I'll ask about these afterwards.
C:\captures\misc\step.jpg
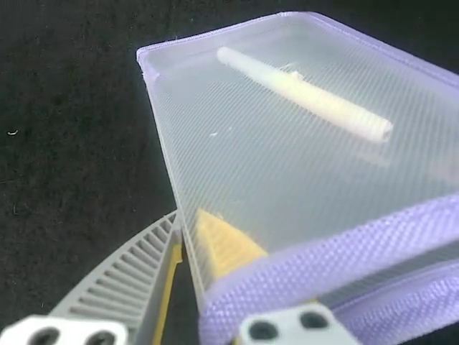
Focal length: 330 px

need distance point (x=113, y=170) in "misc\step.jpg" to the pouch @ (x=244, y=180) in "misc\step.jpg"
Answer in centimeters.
approx. 12.0 centimetres

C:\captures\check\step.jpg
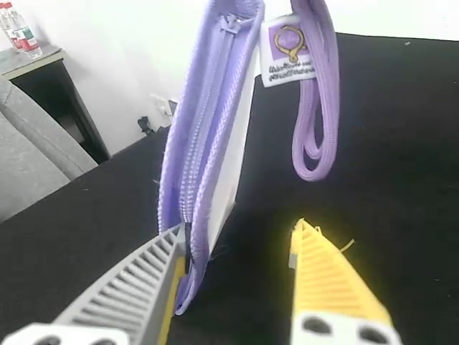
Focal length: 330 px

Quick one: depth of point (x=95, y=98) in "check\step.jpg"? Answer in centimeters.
approx. 161.1 centimetres

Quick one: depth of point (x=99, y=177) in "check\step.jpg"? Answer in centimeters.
approx. 48.0 centimetres

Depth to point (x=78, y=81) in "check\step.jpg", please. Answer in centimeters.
approx. 159.4 centimetres

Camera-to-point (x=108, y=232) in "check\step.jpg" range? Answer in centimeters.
approx. 37.8 centimetres

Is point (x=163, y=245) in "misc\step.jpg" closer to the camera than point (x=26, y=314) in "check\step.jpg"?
yes

